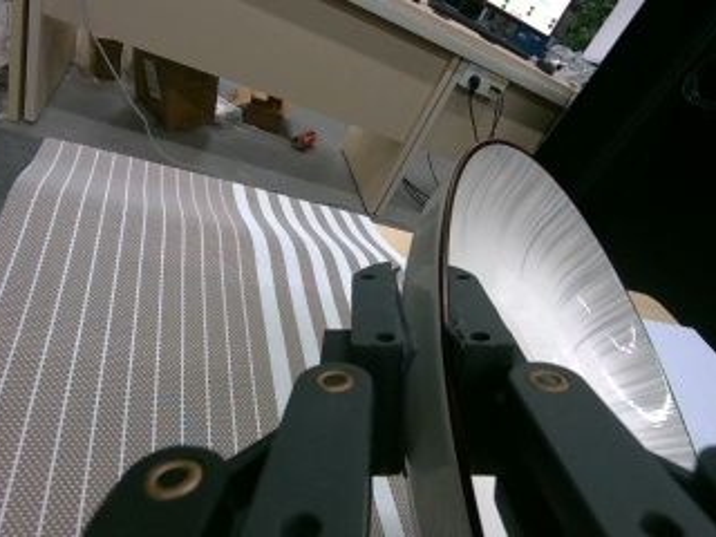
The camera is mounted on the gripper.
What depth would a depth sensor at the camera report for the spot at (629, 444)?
About 5.6 centimeters
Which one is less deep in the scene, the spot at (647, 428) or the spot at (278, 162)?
The spot at (647, 428)
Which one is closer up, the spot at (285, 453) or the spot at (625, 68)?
The spot at (285, 453)
